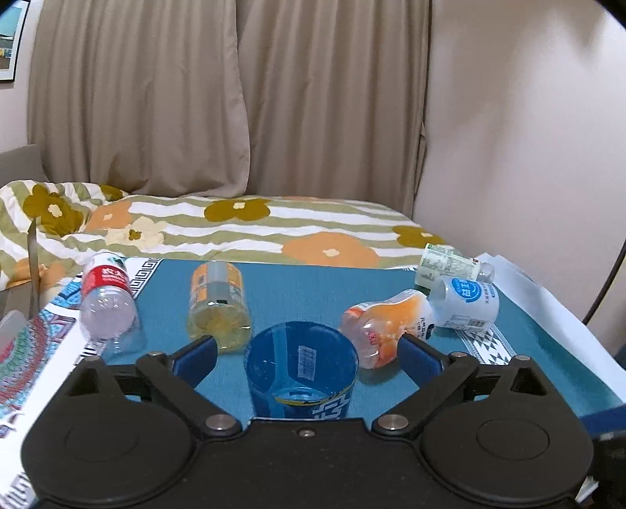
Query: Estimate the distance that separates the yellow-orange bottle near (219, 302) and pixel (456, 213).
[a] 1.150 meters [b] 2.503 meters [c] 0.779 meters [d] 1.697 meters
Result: [a]
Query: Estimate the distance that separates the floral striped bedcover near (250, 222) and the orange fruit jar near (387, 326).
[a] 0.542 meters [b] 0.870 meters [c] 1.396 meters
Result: [b]
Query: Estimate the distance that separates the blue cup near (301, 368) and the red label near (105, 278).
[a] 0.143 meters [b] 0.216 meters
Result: [b]
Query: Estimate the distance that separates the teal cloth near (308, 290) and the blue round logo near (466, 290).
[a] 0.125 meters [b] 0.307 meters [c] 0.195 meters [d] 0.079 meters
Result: [c]
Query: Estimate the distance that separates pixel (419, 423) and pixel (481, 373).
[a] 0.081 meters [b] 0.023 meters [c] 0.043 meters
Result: [c]
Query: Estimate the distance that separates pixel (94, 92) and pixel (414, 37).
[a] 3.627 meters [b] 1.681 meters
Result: [b]
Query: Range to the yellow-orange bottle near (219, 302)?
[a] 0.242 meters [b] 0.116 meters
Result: [a]
